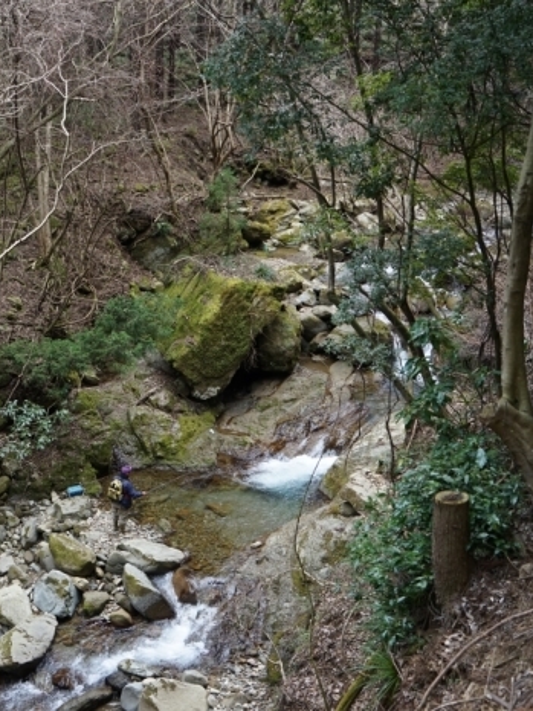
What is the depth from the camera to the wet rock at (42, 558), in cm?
925.8
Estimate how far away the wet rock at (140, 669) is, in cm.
741.8
